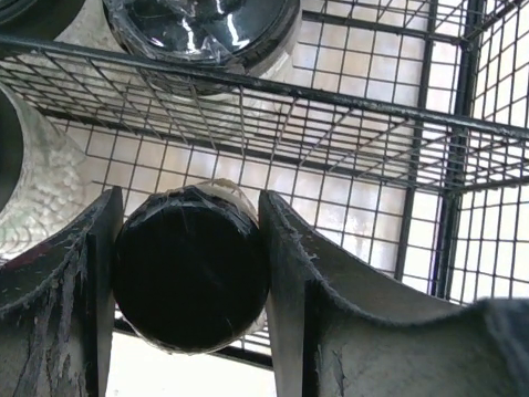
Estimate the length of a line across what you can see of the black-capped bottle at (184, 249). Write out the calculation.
Real size ≈ 4.0 cm
Edges: (173, 191), (205, 352)
Apparent size = √((205 - 173)² + (352 - 191)²) = 164 px
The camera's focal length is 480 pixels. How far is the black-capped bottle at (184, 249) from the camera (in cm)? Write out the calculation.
Depth = focal length × real size / apparent size = 480 × 4.0 / 164 = 11.7 cm
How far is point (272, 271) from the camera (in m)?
0.119
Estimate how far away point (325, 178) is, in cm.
26.2
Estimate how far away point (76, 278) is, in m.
0.087
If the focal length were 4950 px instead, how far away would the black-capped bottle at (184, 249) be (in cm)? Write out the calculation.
Depth = focal length × real size / apparent size = 4950 × 4.0 / 164 = 120.7 cm
